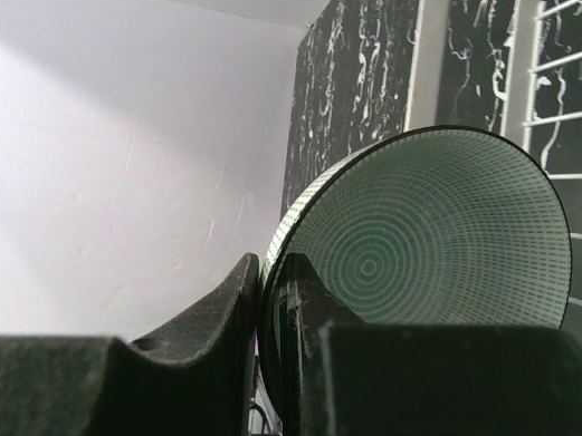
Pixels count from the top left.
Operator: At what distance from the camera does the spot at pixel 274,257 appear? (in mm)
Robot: 131 millimetres
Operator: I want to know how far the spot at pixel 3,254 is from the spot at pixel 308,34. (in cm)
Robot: 74.8 centimetres
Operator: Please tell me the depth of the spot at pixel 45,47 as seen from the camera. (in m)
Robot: 0.844 metres
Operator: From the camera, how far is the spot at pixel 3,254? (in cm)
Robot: 86.6 centimetres
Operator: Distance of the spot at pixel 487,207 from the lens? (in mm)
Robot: 160 millimetres
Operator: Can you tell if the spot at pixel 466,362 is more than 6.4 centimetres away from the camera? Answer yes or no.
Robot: no
